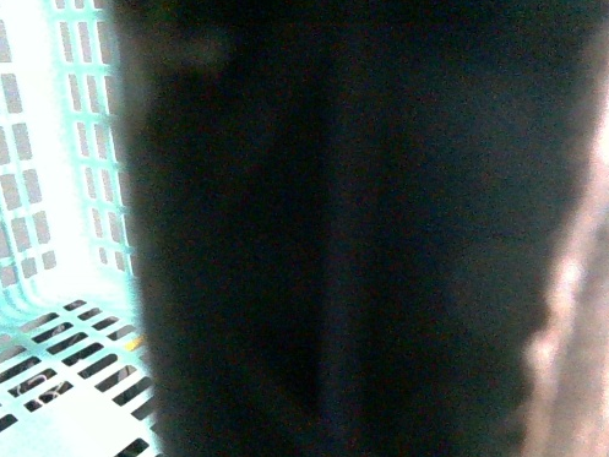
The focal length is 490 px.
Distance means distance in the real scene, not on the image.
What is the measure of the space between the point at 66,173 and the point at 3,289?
8.4cm

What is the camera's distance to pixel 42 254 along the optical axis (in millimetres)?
313

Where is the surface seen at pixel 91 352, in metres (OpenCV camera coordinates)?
(-0.119, 0.069, 0.270)

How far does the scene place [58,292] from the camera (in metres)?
0.322

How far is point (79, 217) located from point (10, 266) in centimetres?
5.8

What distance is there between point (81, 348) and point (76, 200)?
10.6 centimetres

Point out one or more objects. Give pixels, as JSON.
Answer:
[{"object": "brown handle", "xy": [605, 363]}]

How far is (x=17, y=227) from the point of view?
30.3 centimetres

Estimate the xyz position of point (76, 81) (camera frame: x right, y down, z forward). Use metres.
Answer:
(-0.119, -0.077, 0.261)

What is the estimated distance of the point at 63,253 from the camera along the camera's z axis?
0.326m

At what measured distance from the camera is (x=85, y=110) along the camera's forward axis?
26.1cm

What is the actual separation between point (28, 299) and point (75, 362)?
0.081 m

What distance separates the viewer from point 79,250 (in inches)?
13.10

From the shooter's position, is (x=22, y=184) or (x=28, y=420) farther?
(x=22, y=184)

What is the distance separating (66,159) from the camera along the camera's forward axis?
32.2cm

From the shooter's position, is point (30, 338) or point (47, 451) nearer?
point (47, 451)

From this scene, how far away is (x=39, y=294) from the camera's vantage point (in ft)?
0.983

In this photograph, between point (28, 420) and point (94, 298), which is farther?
point (94, 298)
